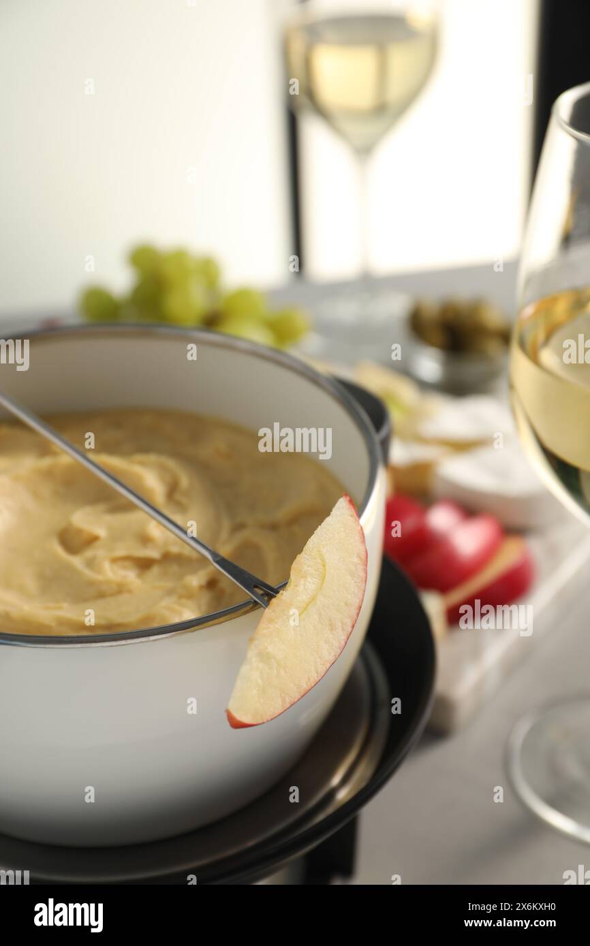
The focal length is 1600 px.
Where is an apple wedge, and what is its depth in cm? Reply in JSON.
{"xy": [304, 621], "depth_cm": 51.8}
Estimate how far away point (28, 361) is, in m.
0.641
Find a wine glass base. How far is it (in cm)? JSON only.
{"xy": [361, 322], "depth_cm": 93.7}
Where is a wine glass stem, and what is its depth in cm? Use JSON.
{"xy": [364, 218], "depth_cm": 94.7}
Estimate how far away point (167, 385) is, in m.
0.647
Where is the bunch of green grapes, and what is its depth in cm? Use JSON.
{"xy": [193, 300], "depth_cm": 86.5}
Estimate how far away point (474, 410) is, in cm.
83.9
